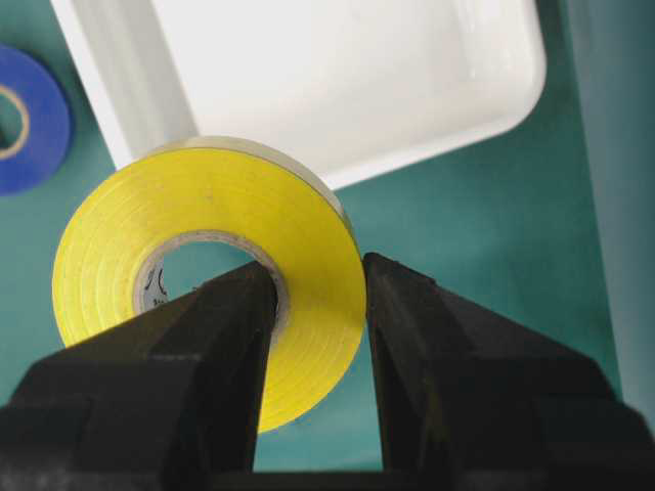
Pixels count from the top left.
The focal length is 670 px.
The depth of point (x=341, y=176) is 13.2 in.
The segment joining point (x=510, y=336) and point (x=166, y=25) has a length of 11.7 in.
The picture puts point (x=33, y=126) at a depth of 12.9 in.
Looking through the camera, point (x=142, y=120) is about 13.3 in away.
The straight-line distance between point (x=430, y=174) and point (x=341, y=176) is 2.8 in.
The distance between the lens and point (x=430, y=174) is 15.1 in.
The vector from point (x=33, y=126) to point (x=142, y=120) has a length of 2.1 in.
